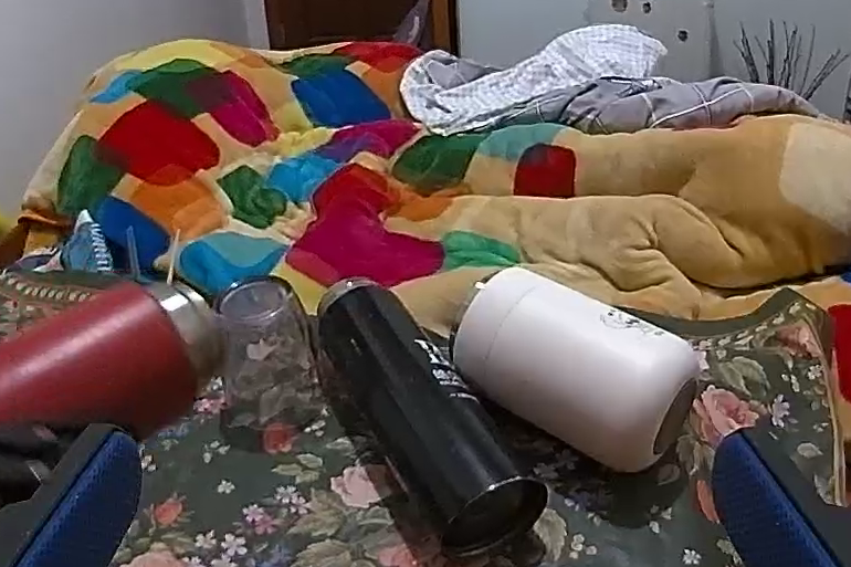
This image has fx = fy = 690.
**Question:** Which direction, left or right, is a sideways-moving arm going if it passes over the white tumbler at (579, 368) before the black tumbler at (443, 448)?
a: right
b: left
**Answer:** b

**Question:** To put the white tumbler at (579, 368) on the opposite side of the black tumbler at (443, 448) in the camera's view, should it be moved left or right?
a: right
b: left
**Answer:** b

